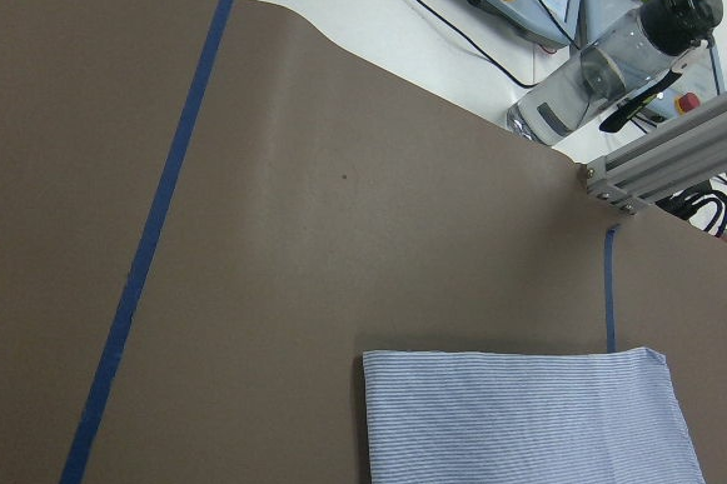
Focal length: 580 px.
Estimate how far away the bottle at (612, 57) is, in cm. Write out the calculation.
Actual size ≈ 6.4 cm
Edges: (598, 39), (637, 87)
Size in pixels = sqrt((637 - 598)^2 + (87 - 39)^2) = 62 px
Distance = focal length * actual size / size in pixels = 580 * 6.4 / 62 = 59.9 cm
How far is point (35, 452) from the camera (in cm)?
29.3
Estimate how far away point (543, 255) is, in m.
0.507
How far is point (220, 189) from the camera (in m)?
0.387
